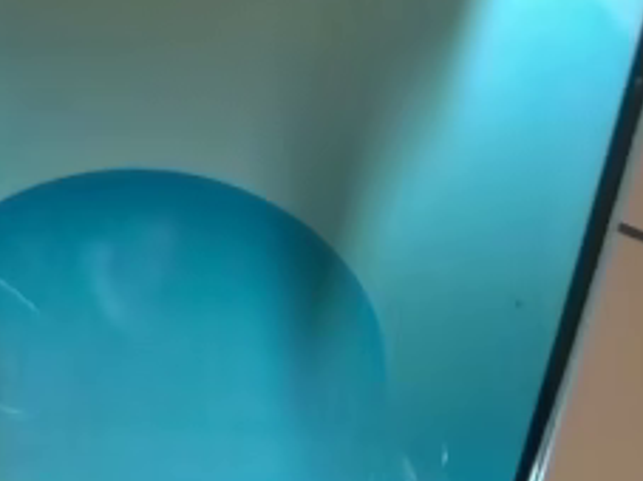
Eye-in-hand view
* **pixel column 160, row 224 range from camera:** 7 cm
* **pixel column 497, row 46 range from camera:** 7 cm
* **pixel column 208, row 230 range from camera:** 7 cm
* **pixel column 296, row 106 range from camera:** 7 cm
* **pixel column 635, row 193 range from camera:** 78 cm
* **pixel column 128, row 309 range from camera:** 7 cm
